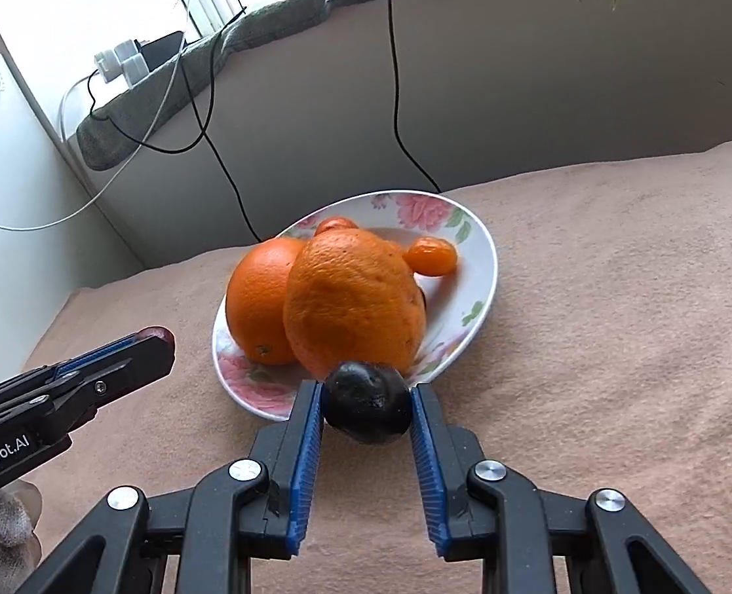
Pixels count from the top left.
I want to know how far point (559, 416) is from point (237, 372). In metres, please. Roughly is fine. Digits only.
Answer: 0.17
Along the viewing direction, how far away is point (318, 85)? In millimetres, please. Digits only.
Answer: 387
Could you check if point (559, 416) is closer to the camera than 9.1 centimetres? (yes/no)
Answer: No.
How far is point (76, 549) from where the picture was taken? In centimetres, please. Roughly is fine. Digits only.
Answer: 5
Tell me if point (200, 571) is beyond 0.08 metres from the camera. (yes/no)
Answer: No.
